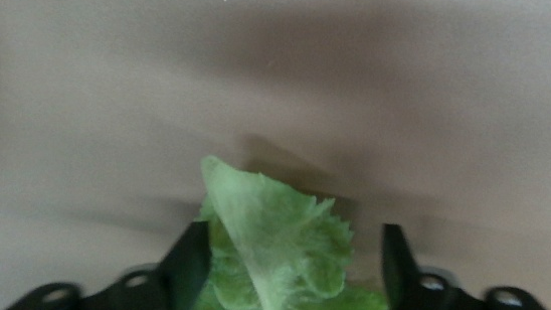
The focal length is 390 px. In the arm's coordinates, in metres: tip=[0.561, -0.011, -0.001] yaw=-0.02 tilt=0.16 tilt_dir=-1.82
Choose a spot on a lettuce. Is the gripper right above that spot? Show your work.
Lettuce: at (276, 286)
Spot straight below the gripper: (298, 241)
Offset right in the picture ≈ -0.008 m
Offset up in the picture ≈ -0.007 m
Picture right, in the arm's axes = (cos(yaw), sin(yaw)) = (cos(-0.02), sin(-0.02)) = (1.000, -0.020)
Picture up, in the arm's axes = (-sin(yaw), cos(yaw)) = (0.020, 1.000)
Move = offset right × picture right + offset up × picture up = -0.008 × (1.000, -0.020) + (-0.007) × (0.020, 1.000) = (-0.008, -0.007) m
Goal = tip + move = (0.561, -0.011) + (-0.008, -0.007) = (0.553, -0.018) m
Length of the move = √((-0.008)² + (-0.007)²) = 0.011 m
Lined up (within 0.02 m)? 0.011 < 0.02, so yes
